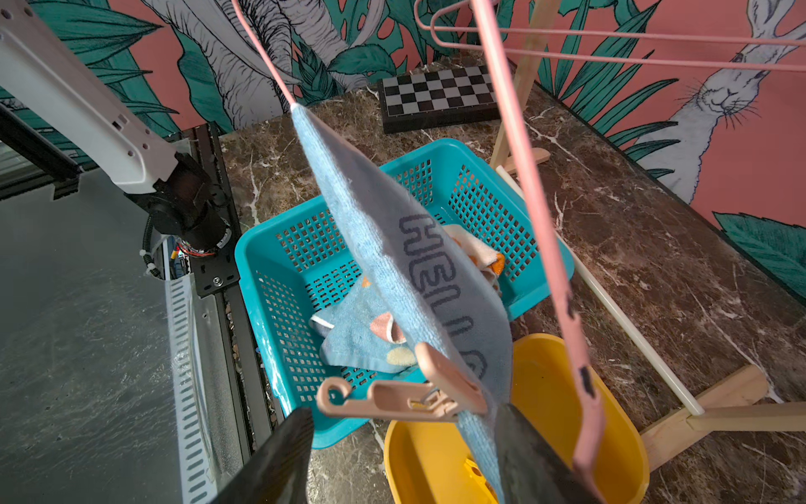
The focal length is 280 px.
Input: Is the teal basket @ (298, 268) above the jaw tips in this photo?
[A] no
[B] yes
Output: B
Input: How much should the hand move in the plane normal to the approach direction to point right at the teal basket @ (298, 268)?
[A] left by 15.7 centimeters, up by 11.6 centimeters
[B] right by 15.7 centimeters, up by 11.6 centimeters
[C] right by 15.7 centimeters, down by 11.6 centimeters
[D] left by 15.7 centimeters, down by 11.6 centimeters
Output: D
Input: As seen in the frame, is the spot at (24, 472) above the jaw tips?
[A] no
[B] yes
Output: A
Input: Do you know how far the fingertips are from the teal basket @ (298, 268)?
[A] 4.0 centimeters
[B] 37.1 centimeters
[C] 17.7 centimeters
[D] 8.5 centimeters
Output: B
